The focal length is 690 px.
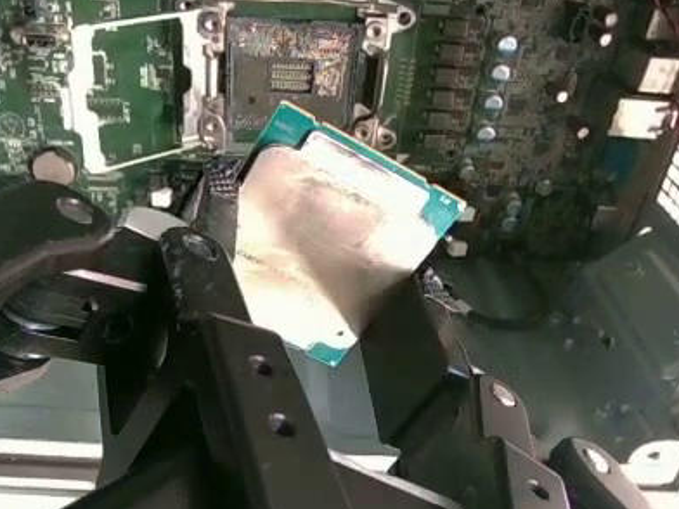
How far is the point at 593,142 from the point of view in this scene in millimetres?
340

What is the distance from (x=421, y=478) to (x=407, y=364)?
29 millimetres

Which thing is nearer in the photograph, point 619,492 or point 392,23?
point 619,492

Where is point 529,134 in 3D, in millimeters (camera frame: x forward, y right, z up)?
(338, 89, 56)

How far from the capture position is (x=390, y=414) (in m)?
0.13

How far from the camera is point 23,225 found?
9.1 cm

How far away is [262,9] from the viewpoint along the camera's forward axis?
0.30 m

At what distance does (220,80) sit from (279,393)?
252 millimetres

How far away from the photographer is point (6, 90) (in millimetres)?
308

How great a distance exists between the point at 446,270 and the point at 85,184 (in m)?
0.19

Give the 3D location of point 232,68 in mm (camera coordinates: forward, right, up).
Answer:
(307, -48, 82)

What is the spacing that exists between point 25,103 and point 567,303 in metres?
0.27

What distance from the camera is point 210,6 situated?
29.2 centimetres

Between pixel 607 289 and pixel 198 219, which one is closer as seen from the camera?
pixel 198 219

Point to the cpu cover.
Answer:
[87,89]

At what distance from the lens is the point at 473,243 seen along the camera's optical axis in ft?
1.21

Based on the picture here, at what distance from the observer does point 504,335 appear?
325 millimetres
